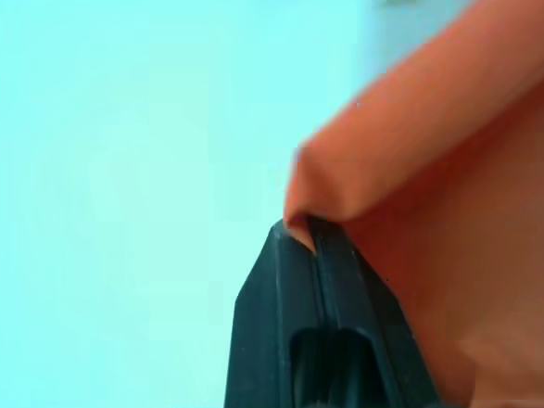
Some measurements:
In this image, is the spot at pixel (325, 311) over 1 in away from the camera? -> yes
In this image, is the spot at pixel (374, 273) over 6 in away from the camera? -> no
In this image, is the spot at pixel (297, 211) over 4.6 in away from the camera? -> no
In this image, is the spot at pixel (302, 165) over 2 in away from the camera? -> yes
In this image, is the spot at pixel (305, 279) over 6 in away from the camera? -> no
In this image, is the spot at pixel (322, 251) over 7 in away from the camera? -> no
